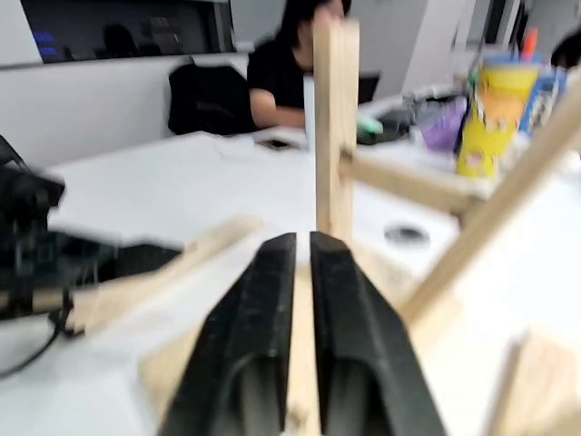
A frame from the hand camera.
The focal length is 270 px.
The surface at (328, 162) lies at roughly 233 millimetres from the camera.
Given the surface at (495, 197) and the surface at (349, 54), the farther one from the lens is the surface at (349, 54).
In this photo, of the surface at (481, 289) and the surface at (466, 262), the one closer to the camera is the surface at (466, 262).
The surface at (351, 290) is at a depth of 65 millimetres.
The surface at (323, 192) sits 244 millimetres from the camera.
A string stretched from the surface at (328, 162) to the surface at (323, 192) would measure 26 millimetres.
